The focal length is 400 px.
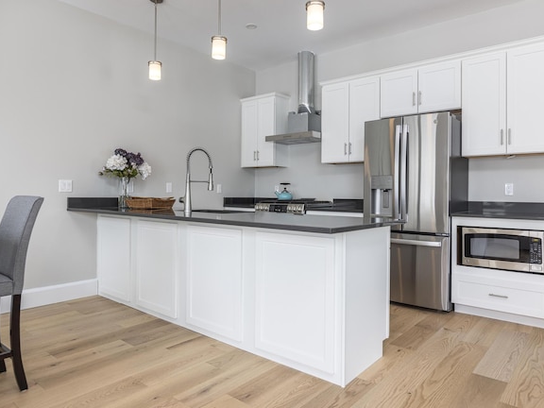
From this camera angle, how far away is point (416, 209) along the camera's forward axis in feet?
11.4

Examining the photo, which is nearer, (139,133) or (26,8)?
(26,8)

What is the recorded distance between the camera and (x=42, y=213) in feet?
11.9

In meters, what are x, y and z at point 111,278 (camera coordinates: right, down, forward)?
(-1.49, 0.69, 3.77)

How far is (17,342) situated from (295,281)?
1.45 meters

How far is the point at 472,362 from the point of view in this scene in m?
2.37

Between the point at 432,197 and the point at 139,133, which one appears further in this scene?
the point at 139,133

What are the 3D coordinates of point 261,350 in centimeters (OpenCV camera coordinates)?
(-7, 90, 243)

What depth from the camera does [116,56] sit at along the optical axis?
410cm

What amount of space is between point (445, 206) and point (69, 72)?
3.61 m

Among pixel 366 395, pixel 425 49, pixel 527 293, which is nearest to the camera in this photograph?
pixel 366 395

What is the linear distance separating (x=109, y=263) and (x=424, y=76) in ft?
11.4

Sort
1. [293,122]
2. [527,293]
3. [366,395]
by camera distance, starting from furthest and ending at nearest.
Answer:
[293,122] → [527,293] → [366,395]

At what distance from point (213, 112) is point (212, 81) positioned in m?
0.39

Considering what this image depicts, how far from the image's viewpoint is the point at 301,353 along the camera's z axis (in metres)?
2.21

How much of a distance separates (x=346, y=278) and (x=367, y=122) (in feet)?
7.20

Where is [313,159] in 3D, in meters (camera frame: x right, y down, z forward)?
(0.53, -0.58, 5.10)

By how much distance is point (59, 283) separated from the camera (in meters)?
3.74

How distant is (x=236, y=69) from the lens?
539cm

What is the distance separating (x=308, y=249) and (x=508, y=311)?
2.00 m

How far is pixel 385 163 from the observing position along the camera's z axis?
3.69 metres

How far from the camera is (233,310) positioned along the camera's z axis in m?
2.57

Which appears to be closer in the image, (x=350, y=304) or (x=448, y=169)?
(x=350, y=304)
